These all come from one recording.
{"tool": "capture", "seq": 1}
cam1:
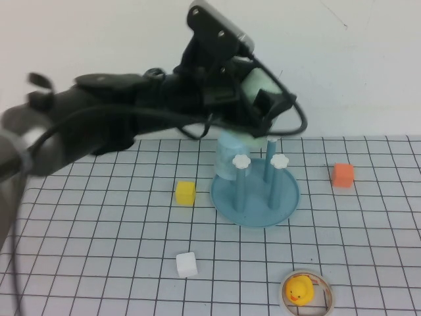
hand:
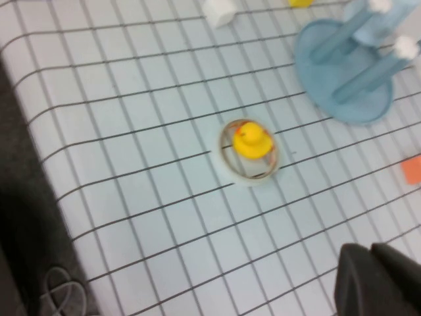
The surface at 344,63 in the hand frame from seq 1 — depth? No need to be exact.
62 centimeters

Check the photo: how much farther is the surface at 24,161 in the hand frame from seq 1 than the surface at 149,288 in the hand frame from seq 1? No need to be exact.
73 centimeters

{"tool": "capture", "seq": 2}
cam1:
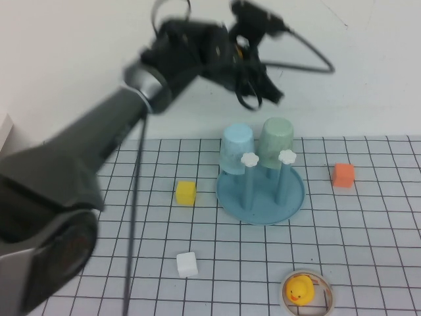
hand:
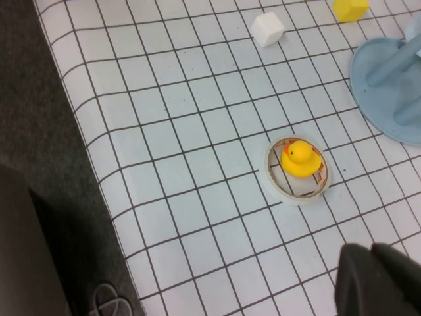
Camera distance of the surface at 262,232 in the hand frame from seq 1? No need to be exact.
48 centimeters

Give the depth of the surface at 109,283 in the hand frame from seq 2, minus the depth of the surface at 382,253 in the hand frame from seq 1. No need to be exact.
102 centimeters

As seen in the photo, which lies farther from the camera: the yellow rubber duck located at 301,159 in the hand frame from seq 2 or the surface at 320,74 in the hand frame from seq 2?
the surface at 320,74 in the hand frame from seq 2

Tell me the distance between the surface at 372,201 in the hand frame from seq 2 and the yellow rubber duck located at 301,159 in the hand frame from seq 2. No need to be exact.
13 centimeters

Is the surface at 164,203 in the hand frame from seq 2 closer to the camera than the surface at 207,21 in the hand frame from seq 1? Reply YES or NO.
YES

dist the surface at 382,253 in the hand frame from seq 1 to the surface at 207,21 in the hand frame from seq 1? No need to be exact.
50 centimeters

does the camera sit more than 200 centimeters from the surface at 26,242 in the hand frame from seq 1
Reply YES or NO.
NO

